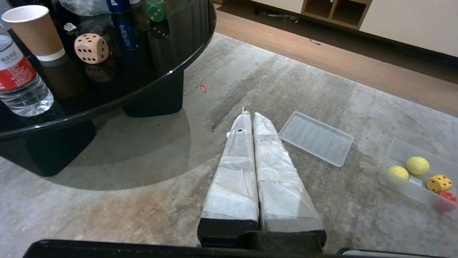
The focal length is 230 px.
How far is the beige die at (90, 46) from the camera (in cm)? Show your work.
Actual size ≈ 6.6 cm
Endpoints: (85, 33), (97, 63)
Size in pixels = √((97 − 85)² + (63 − 33)²) = 32 px
Depth = focal length × actual size ÷ size in pixels = 230 × 6.6 ÷ 32 = 47.4 cm
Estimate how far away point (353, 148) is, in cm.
92.4
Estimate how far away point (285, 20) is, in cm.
168.1
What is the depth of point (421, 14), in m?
1.18
